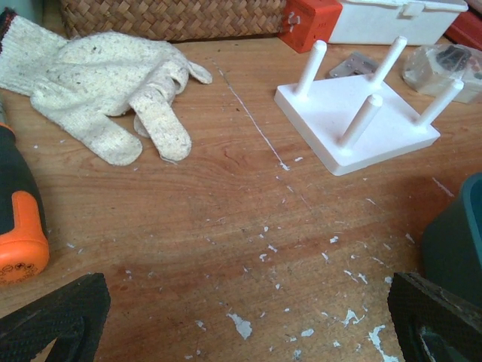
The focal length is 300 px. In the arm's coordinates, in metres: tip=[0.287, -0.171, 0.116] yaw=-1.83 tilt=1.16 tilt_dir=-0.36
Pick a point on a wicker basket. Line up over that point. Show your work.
Wicker basket: at (153, 19)
Where the gripper would land: (211, 350)
Offset right in the picture ≈ -0.094 m
Offset up in the picture ≈ 0.301 m
Picture right, in the arm's axes = (cos(yaw), sin(yaw)) = (cos(-1.83), sin(-1.83)) = (-0.256, -0.967)
Picture up, in the arm's axes = (-sin(yaw), cos(yaw)) = (0.967, -0.256)
Move = offset right * picture right + offset up * picture up = -0.094 * (-0.256, -0.967) + 0.301 * (0.967, -0.256) = (0.315, 0.014) m
Goal = tip + move = (0.287, -0.171) + (0.315, 0.014) = (0.602, -0.157) m
Distance to move = sqrt(0.315^2 + 0.014^2) = 0.315 m
Lined up before moving (within 0.02 m)? 0.315 >= 0.02, so no
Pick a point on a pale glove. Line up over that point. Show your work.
Pale glove: at (83, 81)
Where the gripper would land: (211, 350)
Offset right in the picture ≈ -0.132 m
Offset up in the picture ≈ 0.195 m
Picture right, in the arm's axes = (cos(yaw), sin(yaw)) = (cos(-1.83), sin(-1.83)) = (-0.256, -0.967)
Picture up, in the arm's axes = (-sin(yaw), cos(yaw)) = (0.967, -0.256)
Move = offset right * picture right + offset up * picture up = -0.132 * (-0.256, -0.967) + 0.195 * (0.967, -0.256) = (0.222, 0.078) m
Goal = tip + move = (0.287, -0.171) + (0.222, 0.078) = (0.509, -0.093) m
Distance to move = sqrt(0.222^2 + 0.078^2) = 0.235 m
Lined up before moving (within 0.02 m)? 0.235 >= 0.02, so no
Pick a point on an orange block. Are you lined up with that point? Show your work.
Orange block: at (310, 20)
Where the gripper would land: (211, 350)
Offset right in the picture ≈ 0.089 m
Offset up in the picture ≈ 0.362 m
Picture right, in the arm's axes = (cos(yaw), sin(yaw)) = (cos(-1.83), sin(-1.83)) = (-0.256, -0.967)
Picture up, in the arm's axes = (-sin(yaw), cos(yaw)) = (0.967, -0.256)
Move = offset right * picture right + offset up * picture up = 0.089 * (-0.256, -0.967) + 0.362 * (0.967, -0.256) = (0.327, -0.179) m
Goal = tip + move = (0.287, -0.171) + (0.327, -0.179) = (0.614, -0.350) m
Distance to move = sqrt(0.327^2 + (-0.179)^2) = 0.373 m
Lined up (within 0.02 m)? 0.373 >= 0.02, so no
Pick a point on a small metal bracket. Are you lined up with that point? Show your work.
Small metal bracket: at (357, 64)
Where the gripper would land: (211, 350)
Offset right in the picture ≈ 0.168 m
Offset up in the picture ≈ 0.348 m
Picture right, in the arm's axes = (cos(yaw), sin(yaw)) = (cos(-1.83), sin(-1.83)) = (-0.256, -0.967)
Picture up, in the arm's axes = (-sin(yaw), cos(yaw)) = (0.967, -0.256)
Move = offset right * picture right + offset up * picture up = 0.168 * (-0.256, -0.967) + 0.348 * (0.967, -0.256) = (0.294, -0.252) m
Goal = tip + move = (0.287, -0.171) + (0.294, -0.252) = (0.581, -0.423) m
Distance to move = sqrt(0.294^2 + (-0.252)^2) = 0.387 m
Lined up (within 0.02 m)? 0.387 >= 0.02, so no
